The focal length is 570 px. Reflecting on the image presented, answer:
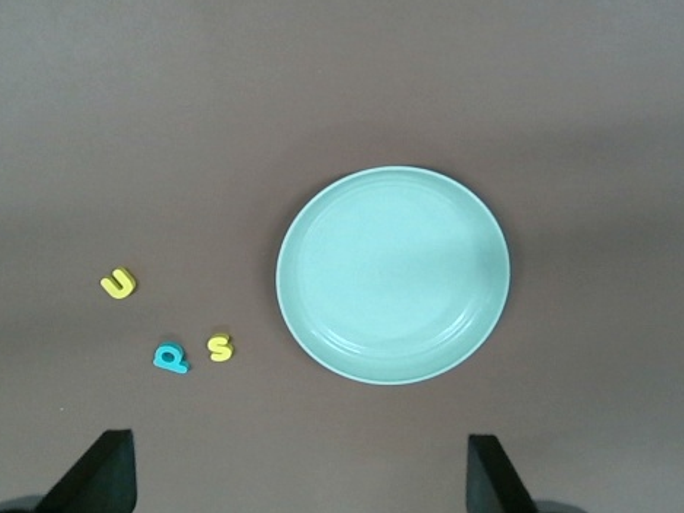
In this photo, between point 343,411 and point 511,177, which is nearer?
point 511,177

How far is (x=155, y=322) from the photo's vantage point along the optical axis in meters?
0.515

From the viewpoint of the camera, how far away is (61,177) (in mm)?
469

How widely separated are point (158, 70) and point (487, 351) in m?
0.378

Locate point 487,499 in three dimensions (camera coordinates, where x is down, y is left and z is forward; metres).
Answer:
(0.055, -0.033, 0.128)

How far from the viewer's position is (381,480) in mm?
575

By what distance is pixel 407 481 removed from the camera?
1.890 ft

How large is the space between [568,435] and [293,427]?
27.1 centimetres

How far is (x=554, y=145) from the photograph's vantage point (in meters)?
0.465

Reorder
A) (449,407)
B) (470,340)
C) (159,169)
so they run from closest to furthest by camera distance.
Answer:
(159,169), (470,340), (449,407)

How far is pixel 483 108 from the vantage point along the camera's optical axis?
455 mm

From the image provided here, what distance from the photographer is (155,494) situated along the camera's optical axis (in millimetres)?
578

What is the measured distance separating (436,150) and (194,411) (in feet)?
1.094

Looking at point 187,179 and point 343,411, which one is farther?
point 343,411

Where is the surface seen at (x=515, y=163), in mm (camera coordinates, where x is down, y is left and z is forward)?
(-78, -146, 471)

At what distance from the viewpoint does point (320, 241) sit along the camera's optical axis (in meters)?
0.486

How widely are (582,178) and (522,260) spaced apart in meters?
0.086

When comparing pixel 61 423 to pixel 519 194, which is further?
pixel 61 423

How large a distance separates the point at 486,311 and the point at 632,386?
179 mm

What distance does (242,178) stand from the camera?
472 mm

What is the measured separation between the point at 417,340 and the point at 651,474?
29.3cm

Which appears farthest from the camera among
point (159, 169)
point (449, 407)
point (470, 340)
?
point (449, 407)

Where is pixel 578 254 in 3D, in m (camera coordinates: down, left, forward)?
(-0.002, -0.209, 0.497)
